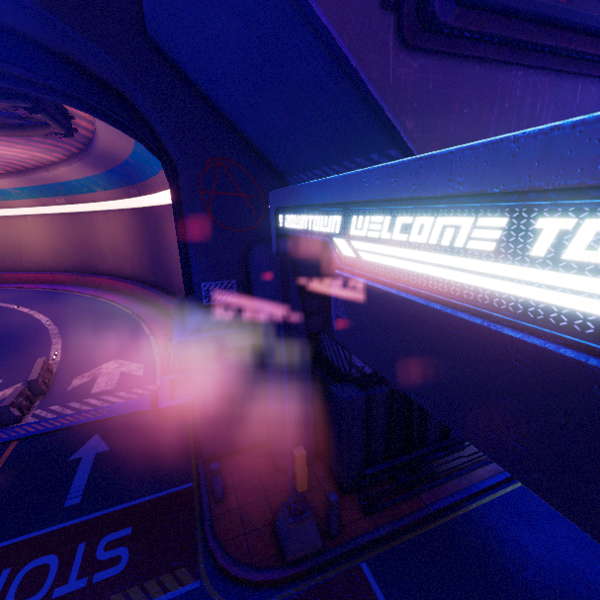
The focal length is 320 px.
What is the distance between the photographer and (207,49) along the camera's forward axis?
545cm

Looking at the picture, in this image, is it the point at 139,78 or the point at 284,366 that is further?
the point at 139,78

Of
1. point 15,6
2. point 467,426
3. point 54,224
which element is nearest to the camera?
point 467,426

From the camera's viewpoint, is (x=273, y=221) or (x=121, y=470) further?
(x=121, y=470)

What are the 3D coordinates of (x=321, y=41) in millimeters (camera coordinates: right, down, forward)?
(245, -2937, 3550)

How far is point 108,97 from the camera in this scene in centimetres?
871

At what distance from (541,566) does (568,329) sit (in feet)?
27.0

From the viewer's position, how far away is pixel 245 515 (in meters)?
7.59

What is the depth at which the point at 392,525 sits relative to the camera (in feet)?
23.6

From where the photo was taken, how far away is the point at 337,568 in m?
6.57

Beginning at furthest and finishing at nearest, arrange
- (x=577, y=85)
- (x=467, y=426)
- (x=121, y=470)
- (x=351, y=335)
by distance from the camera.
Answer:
(x=121, y=470) > (x=577, y=85) > (x=351, y=335) > (x=467, y=426)

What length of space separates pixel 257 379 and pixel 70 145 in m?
21.8

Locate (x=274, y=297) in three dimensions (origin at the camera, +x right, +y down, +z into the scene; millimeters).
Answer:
(-664, -83, 8131)

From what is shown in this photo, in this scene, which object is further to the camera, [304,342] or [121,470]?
[121,470]

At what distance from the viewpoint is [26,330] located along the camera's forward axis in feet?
70.2

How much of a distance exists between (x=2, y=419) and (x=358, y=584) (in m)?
13.0

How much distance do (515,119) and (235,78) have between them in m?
4.57

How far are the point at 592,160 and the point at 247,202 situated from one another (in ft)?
25.6

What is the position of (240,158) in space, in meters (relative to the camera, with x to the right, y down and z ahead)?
(-1.50, -3.58, 7.96)

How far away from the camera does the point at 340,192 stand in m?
2.90

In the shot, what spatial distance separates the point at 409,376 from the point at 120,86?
389 inches

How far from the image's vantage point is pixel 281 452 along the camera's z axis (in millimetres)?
8626

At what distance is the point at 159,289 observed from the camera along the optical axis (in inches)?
994
